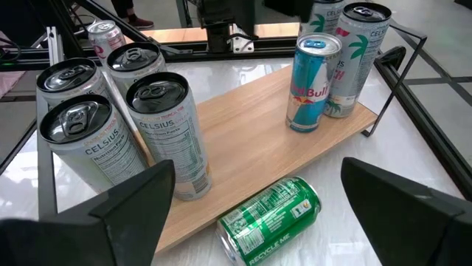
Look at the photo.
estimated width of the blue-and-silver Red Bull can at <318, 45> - 4.7cm
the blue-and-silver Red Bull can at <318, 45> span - 13.8cm
